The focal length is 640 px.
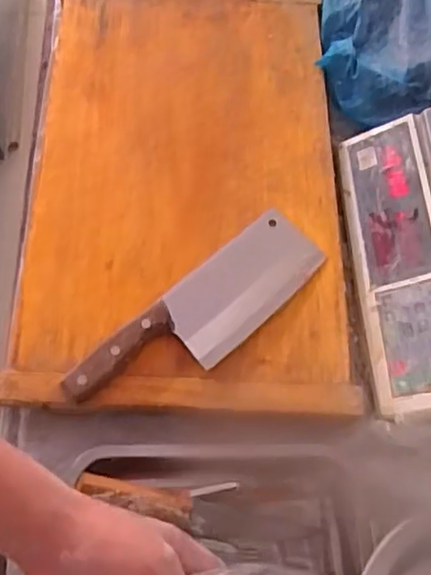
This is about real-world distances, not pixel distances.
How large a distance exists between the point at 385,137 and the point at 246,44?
22.8 centimetres

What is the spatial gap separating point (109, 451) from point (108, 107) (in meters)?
0.400

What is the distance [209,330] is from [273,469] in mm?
147

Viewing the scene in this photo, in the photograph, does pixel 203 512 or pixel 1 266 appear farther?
pixel 1 266

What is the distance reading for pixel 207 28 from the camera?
0.830 m

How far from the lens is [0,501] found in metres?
0.418

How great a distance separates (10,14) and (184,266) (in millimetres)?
1436

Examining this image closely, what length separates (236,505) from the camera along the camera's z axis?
639mm

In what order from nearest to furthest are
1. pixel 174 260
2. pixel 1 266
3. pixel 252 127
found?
1. pixel 174 260
2. pixel 252 127
3. pixel 1 266

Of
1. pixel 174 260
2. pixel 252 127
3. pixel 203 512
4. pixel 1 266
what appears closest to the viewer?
pixel 203 512

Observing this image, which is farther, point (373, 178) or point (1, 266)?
point (1, 266)

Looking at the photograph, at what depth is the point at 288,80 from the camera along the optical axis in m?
0.822

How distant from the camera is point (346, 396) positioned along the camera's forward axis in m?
0.675

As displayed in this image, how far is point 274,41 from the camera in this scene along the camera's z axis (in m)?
0.834

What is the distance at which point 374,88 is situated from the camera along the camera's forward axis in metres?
0.779

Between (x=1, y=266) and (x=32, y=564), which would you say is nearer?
(x=32, y=564)

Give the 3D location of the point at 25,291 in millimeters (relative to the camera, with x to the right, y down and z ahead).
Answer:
(-205, 2, 682)

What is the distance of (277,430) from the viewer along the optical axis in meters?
0.676

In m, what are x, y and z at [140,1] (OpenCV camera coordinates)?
(-0.103, -0.392, 0.825)

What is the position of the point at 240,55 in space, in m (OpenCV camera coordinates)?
(0.034, -0.311, 0.821)

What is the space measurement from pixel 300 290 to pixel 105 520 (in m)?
0.350

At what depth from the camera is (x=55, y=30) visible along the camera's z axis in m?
0.839

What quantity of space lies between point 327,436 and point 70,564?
1.064 ft
